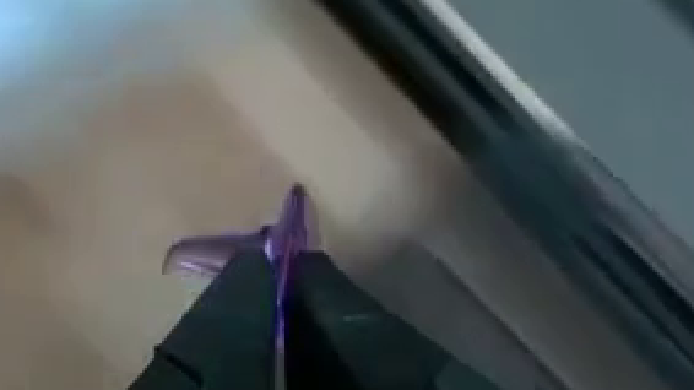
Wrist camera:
(1) For this image, determine the depth of the point at (658, 190).
[A] 77.9 cm
[B] 138.7 cm
Solution: [B]
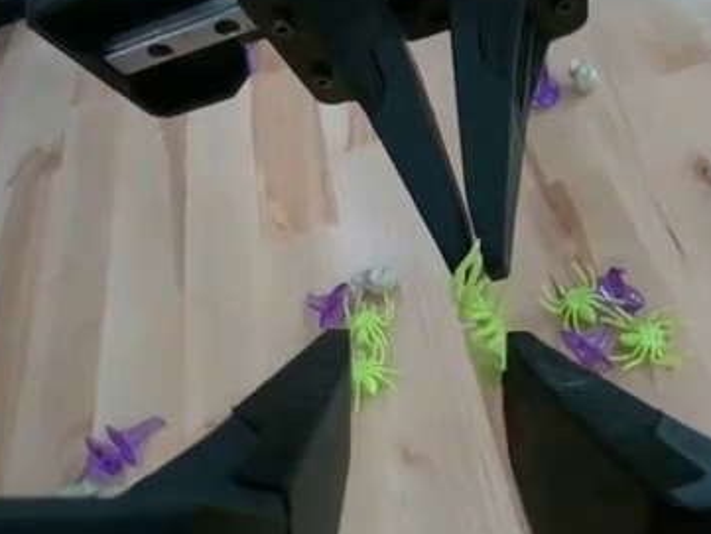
(2) For this image, determine the depth of the point at (325, 146).
[A] 36.3 cm
[B] 6.0 cm
[C] 11.0 cm
[D] 19.9 cm
Solution: [A]
